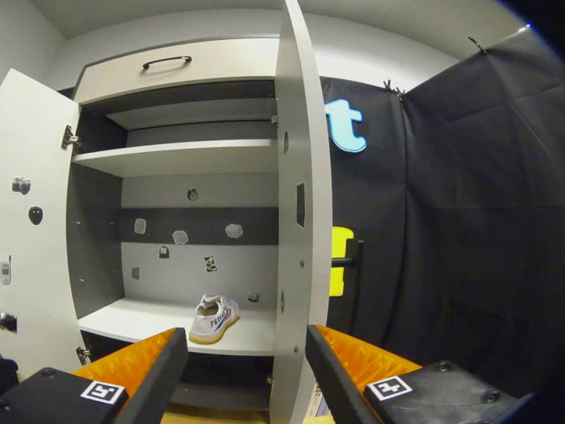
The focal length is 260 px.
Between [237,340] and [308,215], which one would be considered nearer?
[308,215]

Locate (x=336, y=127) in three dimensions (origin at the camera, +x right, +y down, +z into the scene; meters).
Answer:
(0.244, -0.411, 1.018)

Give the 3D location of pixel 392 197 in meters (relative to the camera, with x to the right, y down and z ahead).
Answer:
(0.495, -0.072, 1.052)

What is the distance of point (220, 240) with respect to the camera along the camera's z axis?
711 mm

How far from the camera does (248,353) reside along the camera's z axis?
1.351ft

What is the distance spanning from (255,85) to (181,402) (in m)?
0.837

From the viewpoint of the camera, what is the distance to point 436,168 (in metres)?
0.912

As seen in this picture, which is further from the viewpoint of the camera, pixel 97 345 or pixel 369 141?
pixel 369 141

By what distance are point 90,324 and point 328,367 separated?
0.591 meters

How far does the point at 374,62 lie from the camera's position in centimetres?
116.6

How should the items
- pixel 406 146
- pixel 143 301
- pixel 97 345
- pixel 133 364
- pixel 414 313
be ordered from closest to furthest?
pixel 133 364, pixel 97 345, pixel 143 301, pixel 414 313, pixel 406 146

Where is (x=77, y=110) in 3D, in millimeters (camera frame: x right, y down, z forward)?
(-466, -282, 399)

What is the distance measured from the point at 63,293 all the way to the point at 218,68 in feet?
2.140

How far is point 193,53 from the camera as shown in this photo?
43.8cm

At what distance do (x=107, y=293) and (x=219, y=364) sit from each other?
41.1 centimetres

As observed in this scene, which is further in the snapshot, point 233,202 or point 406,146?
point 406,146

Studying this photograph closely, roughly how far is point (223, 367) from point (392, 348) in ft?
2.684

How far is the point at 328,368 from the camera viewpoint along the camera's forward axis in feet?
0.318

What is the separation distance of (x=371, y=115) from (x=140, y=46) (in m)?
1.310

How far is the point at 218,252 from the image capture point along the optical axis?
70.7cm

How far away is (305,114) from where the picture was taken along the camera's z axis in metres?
0.196

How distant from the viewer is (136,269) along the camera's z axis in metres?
0.675

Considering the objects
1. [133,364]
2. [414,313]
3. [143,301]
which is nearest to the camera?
[133,364]
